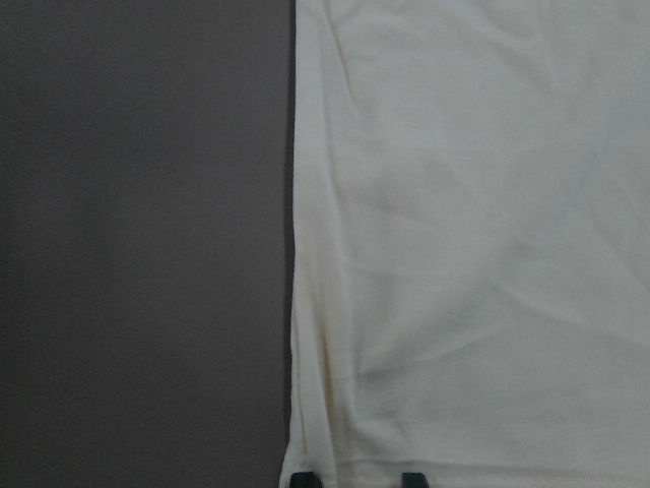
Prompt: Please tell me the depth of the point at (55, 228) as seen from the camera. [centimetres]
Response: 16

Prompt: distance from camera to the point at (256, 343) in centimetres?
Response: 16

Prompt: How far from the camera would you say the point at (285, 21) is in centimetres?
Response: 18

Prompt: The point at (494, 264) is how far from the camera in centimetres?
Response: 17

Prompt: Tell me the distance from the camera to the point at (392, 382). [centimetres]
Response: 16

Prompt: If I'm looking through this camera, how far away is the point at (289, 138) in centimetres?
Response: 17

